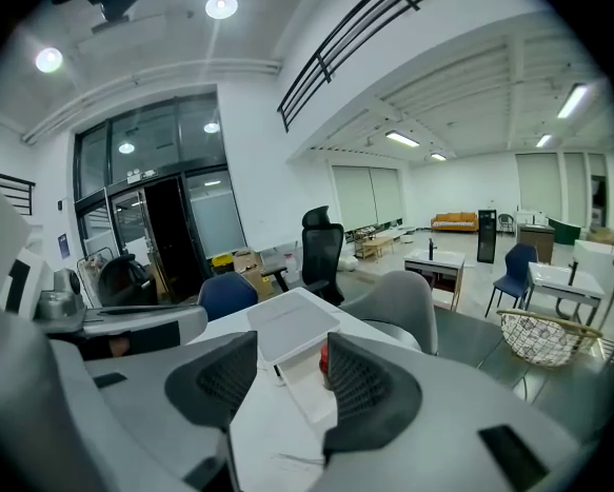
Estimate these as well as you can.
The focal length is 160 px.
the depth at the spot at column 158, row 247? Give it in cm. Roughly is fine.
I'd estimate 233 centimeters.
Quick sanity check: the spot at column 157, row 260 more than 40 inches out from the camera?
Yes
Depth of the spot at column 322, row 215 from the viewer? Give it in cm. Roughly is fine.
Close to 118 centimeters.
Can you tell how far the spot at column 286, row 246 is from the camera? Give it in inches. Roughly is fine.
Close to 114 inches.
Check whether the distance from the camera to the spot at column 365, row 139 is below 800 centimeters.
Yes
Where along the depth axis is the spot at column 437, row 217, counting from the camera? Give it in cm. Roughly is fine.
Depth: 473 centimeters.
